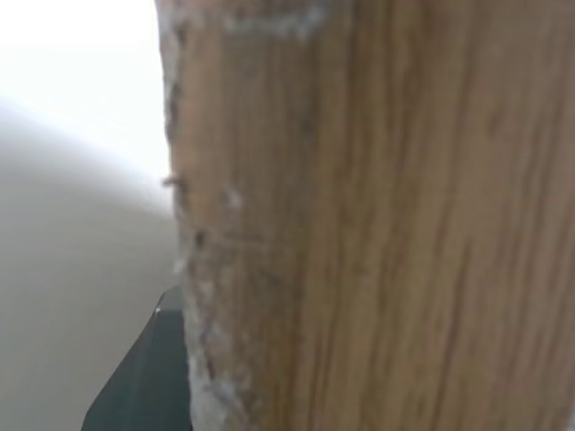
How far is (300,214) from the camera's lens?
0.159ft

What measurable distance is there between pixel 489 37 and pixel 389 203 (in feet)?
0.05

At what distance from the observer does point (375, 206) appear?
4.8 centimetres

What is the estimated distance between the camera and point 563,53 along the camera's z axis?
4.5 centimetres

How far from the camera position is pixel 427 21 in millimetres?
44

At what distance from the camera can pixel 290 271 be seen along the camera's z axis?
0.05 m

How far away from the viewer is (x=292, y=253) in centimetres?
5.0

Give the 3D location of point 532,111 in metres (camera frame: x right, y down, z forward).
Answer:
(0.020, -0.008, 0.046)

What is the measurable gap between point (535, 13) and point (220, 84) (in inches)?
0.97

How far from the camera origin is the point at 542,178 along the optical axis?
0.159 ft

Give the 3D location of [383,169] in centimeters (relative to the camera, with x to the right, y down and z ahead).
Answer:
(0.8, -0.4, 4.7)

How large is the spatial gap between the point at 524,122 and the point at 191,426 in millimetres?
45

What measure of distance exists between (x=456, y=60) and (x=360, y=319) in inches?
0.94

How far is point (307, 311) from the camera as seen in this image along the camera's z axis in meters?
0.05

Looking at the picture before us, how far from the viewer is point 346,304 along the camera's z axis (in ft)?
0.17

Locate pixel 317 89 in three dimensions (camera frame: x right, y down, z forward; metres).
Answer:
(0.002, -0.010, 0.045)
